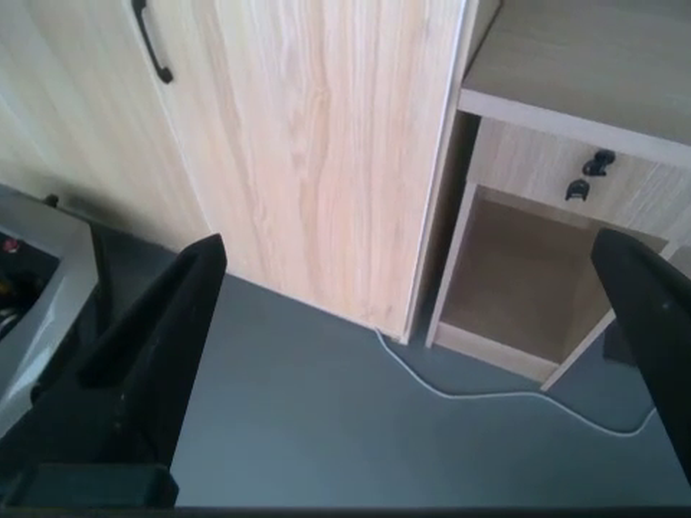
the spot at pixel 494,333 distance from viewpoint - 37.7 inches
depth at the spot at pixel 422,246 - 30.2 inches
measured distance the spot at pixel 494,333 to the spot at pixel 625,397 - 13.4 inches
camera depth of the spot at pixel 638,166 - 20.5 inches
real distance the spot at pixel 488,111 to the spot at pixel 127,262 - 37.9 inches
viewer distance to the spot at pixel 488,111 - 20.8 inches
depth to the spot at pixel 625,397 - 39.5 inches
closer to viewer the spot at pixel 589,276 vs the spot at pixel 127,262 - the spot at pixel 589,276
